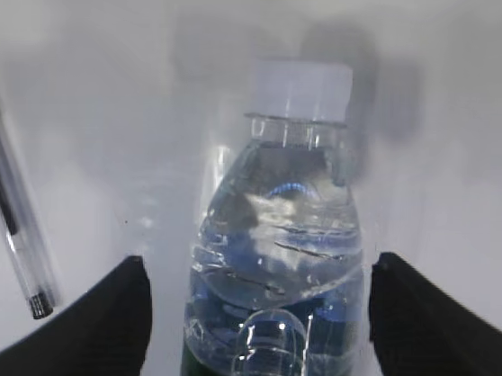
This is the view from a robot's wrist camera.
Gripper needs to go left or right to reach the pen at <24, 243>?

That's left.

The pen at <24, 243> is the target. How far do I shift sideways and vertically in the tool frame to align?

It's 10 cm to the left and 3 cm down.

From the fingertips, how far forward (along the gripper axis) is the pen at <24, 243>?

Something like 6 cm.

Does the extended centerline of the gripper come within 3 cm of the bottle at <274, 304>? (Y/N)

Y

